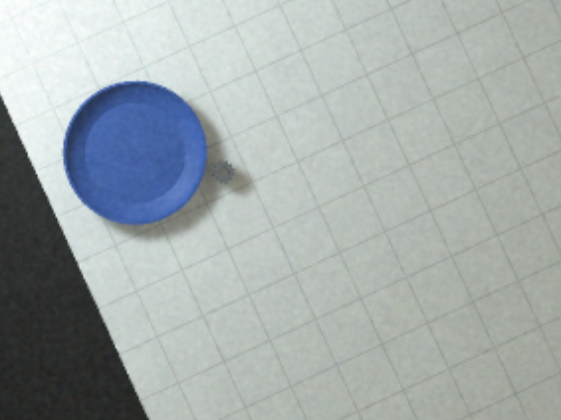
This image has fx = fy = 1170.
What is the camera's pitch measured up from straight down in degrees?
6
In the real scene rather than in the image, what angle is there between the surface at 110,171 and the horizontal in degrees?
0
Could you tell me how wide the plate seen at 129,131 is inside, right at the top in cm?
14.0
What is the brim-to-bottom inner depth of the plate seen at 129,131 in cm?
1.3
